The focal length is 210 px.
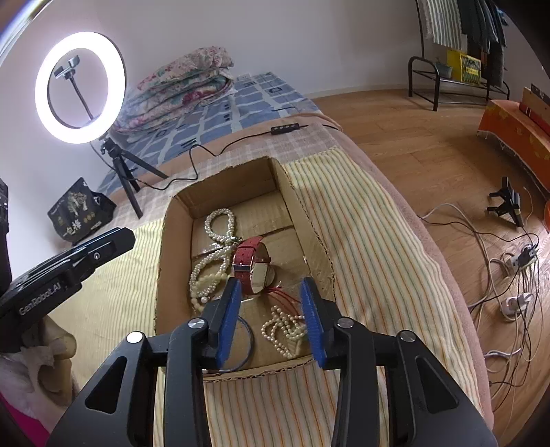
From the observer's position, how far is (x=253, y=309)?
220 mm

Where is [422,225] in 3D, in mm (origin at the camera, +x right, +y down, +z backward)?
(219, -5, -249)

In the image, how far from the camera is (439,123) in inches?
35.03

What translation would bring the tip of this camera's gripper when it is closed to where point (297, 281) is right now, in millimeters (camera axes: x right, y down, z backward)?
(28, 22, -99)

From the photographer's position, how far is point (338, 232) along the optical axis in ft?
0.840

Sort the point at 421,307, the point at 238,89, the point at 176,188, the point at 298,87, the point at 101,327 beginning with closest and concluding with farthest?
the point at 421,307, the point at 101,327, the point at 176,188, the point at 238,89, the point at 298,87

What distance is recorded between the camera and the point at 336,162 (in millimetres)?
332

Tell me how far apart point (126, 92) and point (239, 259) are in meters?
1.218

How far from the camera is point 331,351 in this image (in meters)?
0.065

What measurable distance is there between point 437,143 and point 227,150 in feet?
3.466

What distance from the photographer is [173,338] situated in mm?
62

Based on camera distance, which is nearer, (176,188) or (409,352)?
(409,352)

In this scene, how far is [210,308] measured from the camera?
84mm

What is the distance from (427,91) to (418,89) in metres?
0.088

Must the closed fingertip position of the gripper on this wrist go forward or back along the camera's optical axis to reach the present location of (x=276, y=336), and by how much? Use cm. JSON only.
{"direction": "forward", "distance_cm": 6.6}

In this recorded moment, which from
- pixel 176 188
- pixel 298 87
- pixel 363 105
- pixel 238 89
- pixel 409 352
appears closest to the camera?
pixel 409 352

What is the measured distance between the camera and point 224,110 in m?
0.782

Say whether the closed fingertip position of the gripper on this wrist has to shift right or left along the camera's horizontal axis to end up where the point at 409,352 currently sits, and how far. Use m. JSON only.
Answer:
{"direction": "right", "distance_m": 0.048}

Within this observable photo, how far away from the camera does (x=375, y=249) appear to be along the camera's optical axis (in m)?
0.228

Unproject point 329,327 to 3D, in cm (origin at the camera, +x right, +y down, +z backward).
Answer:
(2.3, 3.8, -7.3)

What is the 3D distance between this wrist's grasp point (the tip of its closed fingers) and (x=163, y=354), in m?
0.080

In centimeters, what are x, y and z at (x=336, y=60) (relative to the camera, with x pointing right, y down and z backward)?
(49.7, -127.7, -117.7)

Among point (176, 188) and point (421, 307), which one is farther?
point (176, 188)

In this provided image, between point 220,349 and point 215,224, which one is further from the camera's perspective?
point 215,224

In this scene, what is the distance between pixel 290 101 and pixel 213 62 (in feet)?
1.657

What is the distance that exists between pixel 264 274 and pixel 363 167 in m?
0.253

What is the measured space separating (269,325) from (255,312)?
22mm
